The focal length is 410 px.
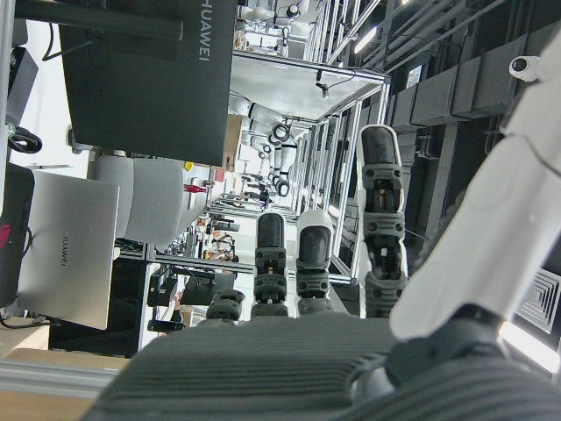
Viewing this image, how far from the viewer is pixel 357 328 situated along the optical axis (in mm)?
121

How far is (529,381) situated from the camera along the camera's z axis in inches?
2.99

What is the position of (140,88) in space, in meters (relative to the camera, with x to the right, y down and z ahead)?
(-0.271, -0.241, 0.780)

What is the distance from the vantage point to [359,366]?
0.320 feet

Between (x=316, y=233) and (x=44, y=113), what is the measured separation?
0.918 m

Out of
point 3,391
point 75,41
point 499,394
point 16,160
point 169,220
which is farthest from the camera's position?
point 169,220

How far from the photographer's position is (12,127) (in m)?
0.674

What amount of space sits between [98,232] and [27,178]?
0.168 meters

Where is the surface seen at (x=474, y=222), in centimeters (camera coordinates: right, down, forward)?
(4.2, 0.2, 8.7)

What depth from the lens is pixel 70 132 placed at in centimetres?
106.5

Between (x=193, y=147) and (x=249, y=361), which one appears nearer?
(x=249, y=361)

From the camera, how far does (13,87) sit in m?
0.743

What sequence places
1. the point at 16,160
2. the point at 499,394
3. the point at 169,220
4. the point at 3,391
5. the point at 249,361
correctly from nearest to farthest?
the point at 499,394 → the point at 249,361 → the point at 3,391 → the point at 16,160 → the point at 169,220

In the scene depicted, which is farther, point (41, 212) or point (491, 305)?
point (41, 212)

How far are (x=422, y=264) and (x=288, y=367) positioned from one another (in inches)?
1.63

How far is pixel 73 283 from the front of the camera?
876 millimetres

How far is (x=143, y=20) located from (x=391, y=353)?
2.293 feet

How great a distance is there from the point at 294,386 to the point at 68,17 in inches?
28.75

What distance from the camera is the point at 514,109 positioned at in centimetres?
9.1

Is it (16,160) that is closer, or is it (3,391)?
(3,391)

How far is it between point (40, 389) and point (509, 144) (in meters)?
0.646

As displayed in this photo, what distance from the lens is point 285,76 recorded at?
249.4 cm

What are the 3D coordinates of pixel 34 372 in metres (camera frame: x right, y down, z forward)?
(-0.342, 0.220, 0.560)
